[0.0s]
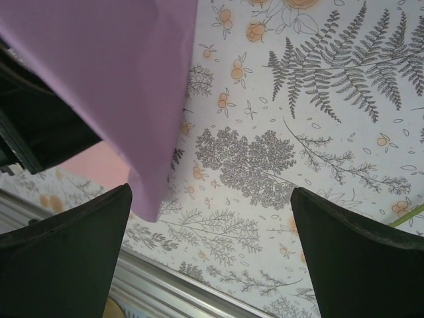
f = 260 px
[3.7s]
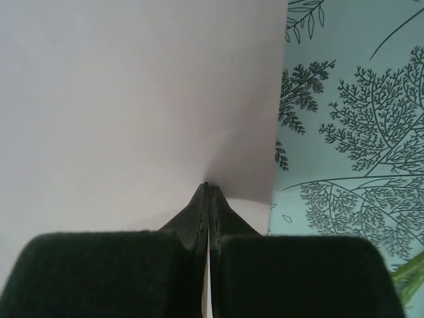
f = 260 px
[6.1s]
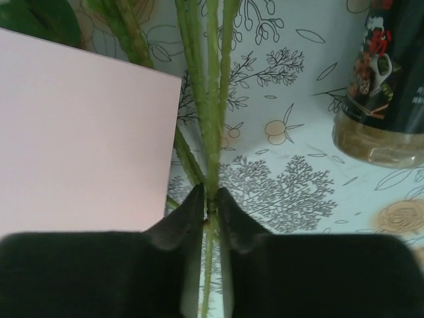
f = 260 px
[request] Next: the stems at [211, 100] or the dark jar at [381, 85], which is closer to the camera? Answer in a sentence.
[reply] The dark jar is the nearer one.
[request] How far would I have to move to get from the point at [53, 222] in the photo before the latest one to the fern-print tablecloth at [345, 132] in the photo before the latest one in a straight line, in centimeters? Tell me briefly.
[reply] Straight line: 20.3 cm.
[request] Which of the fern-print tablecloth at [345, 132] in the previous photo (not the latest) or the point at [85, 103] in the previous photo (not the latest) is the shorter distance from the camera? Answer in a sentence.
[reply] Pretty sure it's the fern-print tablecloth at [345, 132] in the previous photo (not the latest).
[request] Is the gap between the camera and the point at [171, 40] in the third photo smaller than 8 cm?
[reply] no
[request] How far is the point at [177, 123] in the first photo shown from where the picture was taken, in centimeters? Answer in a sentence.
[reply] It's about 30.9 cm away.
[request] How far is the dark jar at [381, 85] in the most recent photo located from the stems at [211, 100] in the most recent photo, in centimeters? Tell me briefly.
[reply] Around 7.3 cm, point to point.
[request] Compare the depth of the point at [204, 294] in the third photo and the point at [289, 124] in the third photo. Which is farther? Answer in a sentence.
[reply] The point at [204, 294] in the third photo, it's more distant.
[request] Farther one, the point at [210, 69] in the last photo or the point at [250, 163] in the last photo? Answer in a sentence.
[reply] The point at [250, 163] in the last photo sits farther back.
